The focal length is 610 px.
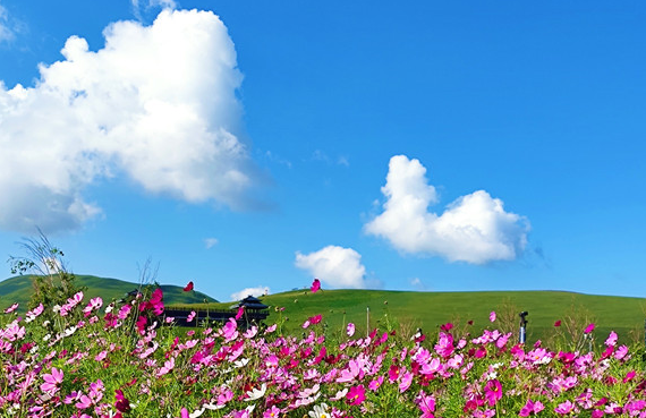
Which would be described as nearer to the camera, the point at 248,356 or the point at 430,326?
the point at 248,356

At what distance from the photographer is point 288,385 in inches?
151

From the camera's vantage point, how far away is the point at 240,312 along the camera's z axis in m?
5.15

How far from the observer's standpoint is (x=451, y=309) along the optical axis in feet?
109

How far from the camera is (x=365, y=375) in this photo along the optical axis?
383 cm

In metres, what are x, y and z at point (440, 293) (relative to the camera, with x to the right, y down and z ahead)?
(7.83, 5.68, 40.76)

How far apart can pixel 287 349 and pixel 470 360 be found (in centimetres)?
155

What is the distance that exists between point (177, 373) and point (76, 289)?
8227 millimetres

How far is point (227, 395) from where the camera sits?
3.23 meters

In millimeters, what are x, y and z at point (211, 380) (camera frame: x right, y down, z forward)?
(-799, 1226, 4347)

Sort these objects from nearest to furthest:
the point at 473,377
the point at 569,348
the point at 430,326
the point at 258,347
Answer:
the point at 473,377
the point at 258,347
the point at 569,348
the point at 430,326

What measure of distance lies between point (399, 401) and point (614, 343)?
233cm

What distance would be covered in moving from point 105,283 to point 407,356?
231 ft

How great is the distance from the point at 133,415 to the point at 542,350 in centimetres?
301

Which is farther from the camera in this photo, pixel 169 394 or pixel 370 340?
pixel 370 340

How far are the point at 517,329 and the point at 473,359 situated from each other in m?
8.11

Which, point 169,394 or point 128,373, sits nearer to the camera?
point 169,394

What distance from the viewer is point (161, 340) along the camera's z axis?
5555 millimetres

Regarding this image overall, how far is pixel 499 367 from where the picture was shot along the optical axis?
4218 millimetres

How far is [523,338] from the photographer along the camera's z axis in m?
11.7

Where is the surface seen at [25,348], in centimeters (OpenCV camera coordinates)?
(-259, 121, 526)

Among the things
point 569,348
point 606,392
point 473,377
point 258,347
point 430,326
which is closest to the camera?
point 606,392

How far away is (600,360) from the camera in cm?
487
